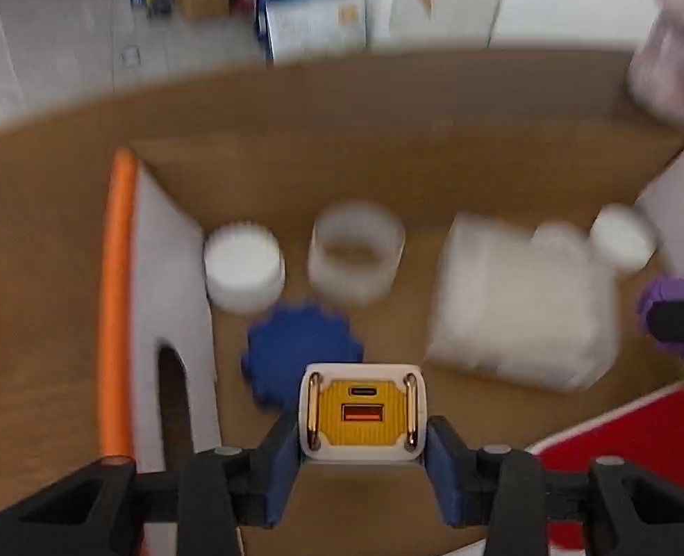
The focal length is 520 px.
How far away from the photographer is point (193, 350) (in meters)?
0.207

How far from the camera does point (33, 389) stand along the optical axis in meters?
0.209

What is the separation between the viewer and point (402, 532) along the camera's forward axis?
0.190 meters

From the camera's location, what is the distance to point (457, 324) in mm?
218

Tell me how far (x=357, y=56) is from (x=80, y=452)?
334 mm

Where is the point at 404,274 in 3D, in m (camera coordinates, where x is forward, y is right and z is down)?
(0.261, 0.031, -0.002)

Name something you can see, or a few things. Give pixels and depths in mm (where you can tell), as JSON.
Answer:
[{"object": "translucent ring-shaped container", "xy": [358, 261]}, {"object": "open cardboard box", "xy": [396, 164], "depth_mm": 253}, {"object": "white ridged cap", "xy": [244, 275], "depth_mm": 238}, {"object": "blue gear-shaped cap", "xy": [299, 352]}, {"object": "white blurred bottle", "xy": [521, 310], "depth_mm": 212}]

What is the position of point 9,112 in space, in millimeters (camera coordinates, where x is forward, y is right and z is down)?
(1477, -1163, -584)

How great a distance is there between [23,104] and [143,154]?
1.745 metres

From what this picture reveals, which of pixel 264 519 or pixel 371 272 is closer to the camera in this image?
pixel 264 519

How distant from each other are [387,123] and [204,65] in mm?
1513

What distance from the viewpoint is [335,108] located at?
0.341m

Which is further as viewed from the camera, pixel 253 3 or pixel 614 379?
pixel 253 3

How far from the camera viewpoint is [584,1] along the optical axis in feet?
2.360

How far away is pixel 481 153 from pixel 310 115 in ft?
0.422

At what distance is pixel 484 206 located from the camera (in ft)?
0.943

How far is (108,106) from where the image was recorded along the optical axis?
12.89 inches

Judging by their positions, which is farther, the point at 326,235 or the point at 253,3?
the point at 253,3
